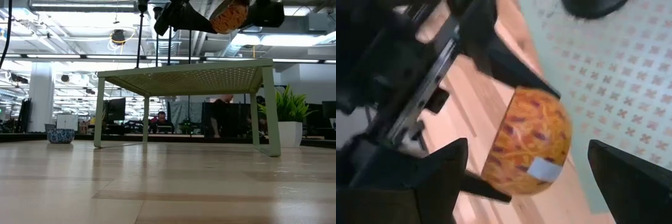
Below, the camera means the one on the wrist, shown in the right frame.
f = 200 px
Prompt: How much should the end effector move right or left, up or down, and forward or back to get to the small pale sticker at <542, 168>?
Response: Right by 0.2 inches, down by 0.1 inches and back by 0.6 inches

